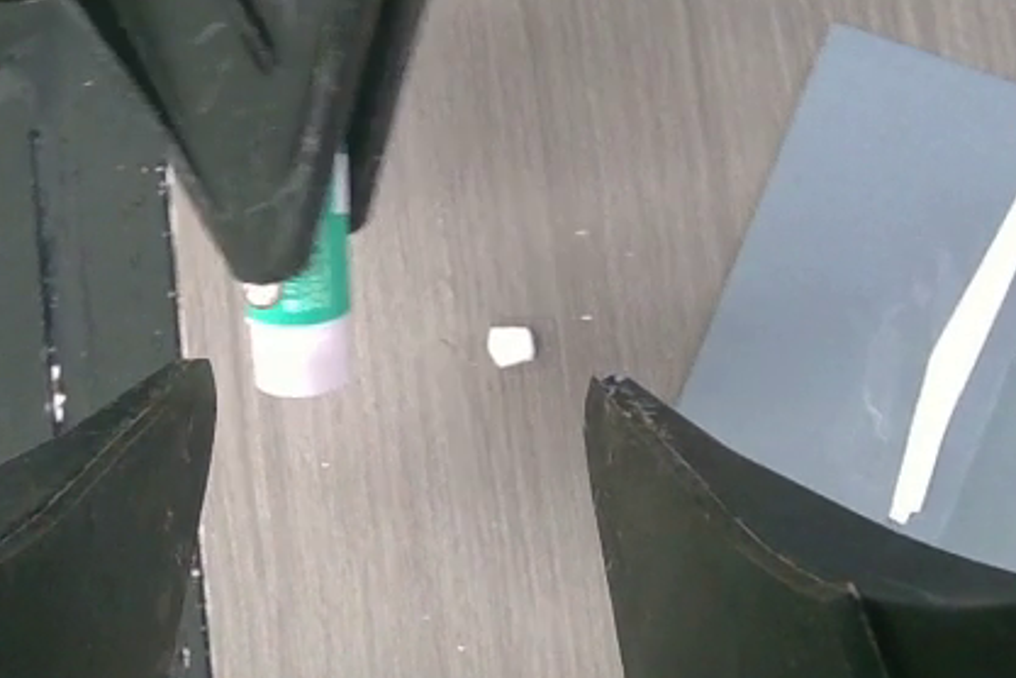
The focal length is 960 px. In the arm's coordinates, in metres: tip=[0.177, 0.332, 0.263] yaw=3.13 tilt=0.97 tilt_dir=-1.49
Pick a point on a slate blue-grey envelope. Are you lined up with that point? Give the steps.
Slate blue-grey envelope: at (897, 281)
Going straight down, the gripper lands at: (487, 374)
Offset right in the picture ≈ 0.161 m
Offset up in the picture ≈ 0.037 m
Picture right, in the arm's axes = (cos(yaw), sin(yaw)) = (cos(3.13), sin(3.13)) = (-1.000, 0.012)
Picture up, in the arm's axes = (-sin(yaw), cos(yaw)) = (-0.012, -1.000)
Move = offset right × picture right + offset up × picture up = 0.161 × (-1.000, 0.012) + 0.037 × (-0.012, -1.000) = (-0.161, -0.035) m
Target = tip + move = (0.177, 0.332) + (-0.161, -0.035) = (0.016, 0.297) m
Distance to move = √((-0.161)² + (-0.035)²) = 0.165 m
Lined up (within 0.02 m)? 0.165 ≥ 0.02, so no
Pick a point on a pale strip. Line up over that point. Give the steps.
Pale strip: at (958, 354)
Going straight down, the gripper lands at: (487, 374)
Offset right in the picture ≈ 0.182 m
Offset up in the picture ≈ 0.008 m
Picture right, in the arm's axes = (cos(yaw), sin(yaw)) = (cos(3.13), sin(3.13)) = (-1.000, 0.012)
Picture up, in the arm's axes = (-sin(yaw), cos(yaw)) = (-0.012, -1.000)
Move = offset right × picture right + offset up × picture up = 0.182 × (-1.000, 0.012) + 0.008 × (-0.012, -1.000) = (-0.182, -0.006) m
Target = tip + move = (0.177, 0.332) + (-0.182, -0.006) = (-0.005, 0.326) m
Distance to move = √((-0.182)² + (-0.006)²) = 0.182 m
Already lined up (within 0.02 m)? 0.182 ≥ 0.02, so no
